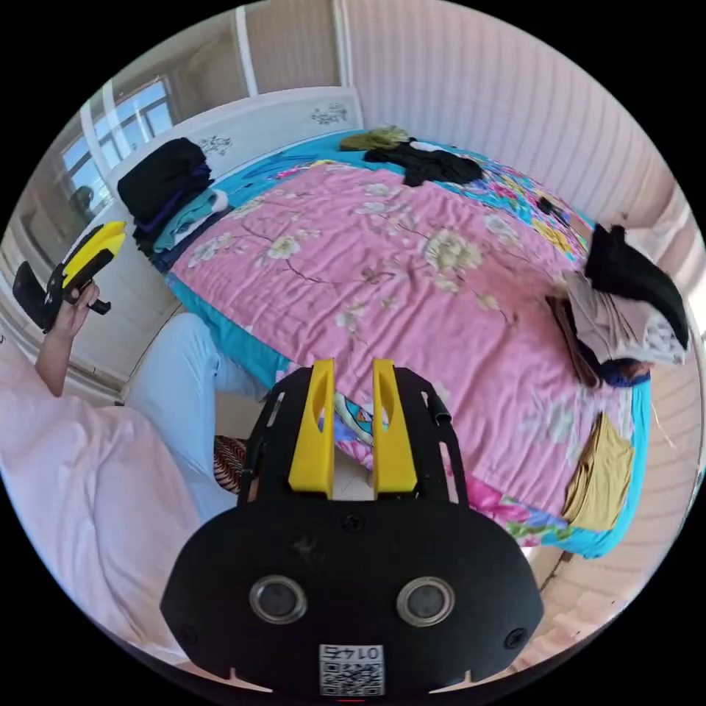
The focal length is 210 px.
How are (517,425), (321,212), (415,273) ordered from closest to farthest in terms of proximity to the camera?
(517,425) → (415,273) → (321,212)

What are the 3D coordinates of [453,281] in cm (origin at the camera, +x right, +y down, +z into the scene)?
(24.5, -19.2, 44.8)

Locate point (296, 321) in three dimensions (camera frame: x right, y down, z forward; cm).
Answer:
(-12.3, -8.5, 43.7)

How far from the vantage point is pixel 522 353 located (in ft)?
1.187

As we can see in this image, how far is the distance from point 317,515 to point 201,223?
3.333ft

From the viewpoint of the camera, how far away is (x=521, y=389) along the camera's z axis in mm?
334

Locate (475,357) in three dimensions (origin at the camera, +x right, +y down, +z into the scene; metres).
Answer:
(0.242, -0.005, 0.367)

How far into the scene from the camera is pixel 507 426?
311 mm

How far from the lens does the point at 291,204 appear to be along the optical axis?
63.9cm

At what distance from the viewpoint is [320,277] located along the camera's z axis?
47.3cm

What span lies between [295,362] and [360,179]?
2.734ft

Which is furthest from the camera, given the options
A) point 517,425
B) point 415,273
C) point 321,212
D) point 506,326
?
point 321,212

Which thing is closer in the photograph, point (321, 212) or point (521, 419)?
point (521, 419)

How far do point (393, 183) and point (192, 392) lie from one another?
39.71 inches

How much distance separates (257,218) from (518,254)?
90.6cm

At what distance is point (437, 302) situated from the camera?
42.1 cm

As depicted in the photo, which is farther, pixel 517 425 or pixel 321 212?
pixel 321 212

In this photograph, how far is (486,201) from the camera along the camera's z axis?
651 millimetres

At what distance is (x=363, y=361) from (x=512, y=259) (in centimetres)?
56.3

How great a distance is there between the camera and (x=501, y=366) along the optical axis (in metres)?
0.354

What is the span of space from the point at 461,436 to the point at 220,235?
3.079ft

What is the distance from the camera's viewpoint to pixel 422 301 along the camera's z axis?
0.426 meters

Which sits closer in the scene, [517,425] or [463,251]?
[517,425]
